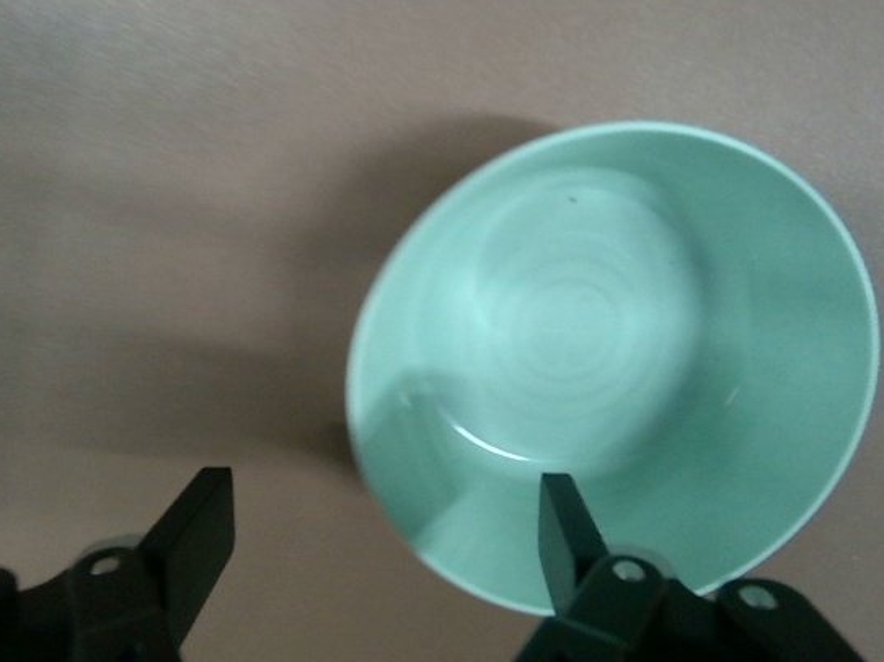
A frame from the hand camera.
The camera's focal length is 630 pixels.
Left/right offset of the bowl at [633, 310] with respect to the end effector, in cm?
7.0 cm right.

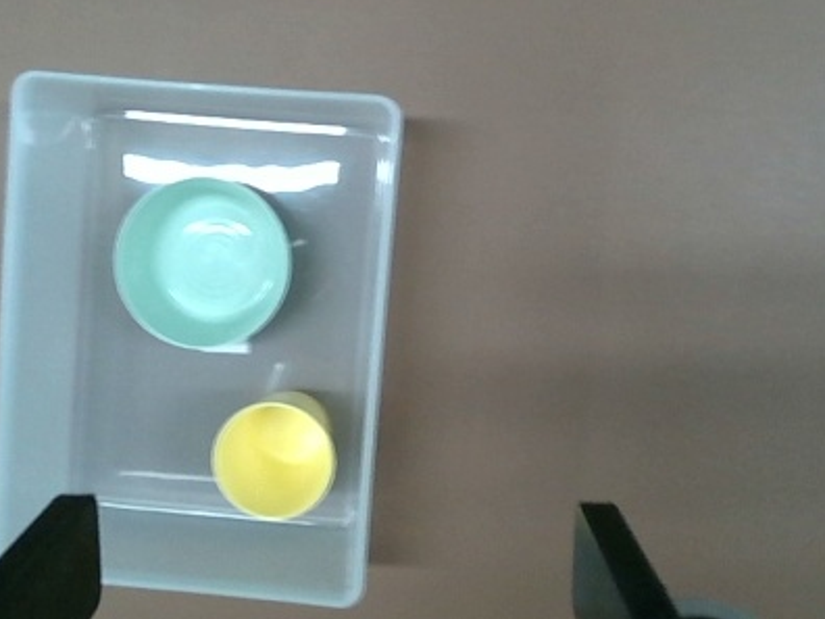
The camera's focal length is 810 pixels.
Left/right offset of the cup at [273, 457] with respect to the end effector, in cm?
7.0 cm left.

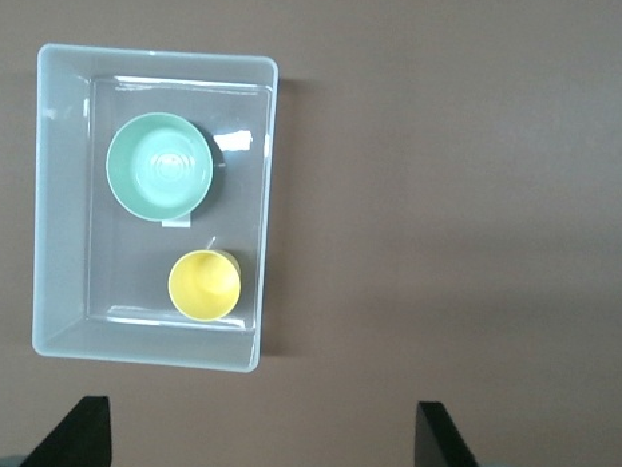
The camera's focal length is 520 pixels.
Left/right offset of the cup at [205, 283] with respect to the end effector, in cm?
9.4 cm left.

